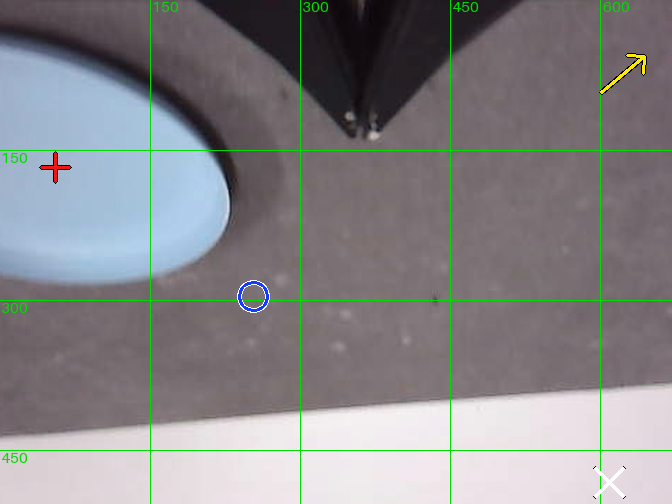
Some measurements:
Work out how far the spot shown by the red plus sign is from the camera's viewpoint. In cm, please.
35.8

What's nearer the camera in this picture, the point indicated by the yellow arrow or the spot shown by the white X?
point indicated by the yellow arrow

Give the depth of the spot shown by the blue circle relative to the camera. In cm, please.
51.1

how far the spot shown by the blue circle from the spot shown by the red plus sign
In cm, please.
19.5

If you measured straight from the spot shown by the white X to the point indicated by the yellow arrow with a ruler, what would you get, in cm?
54.8

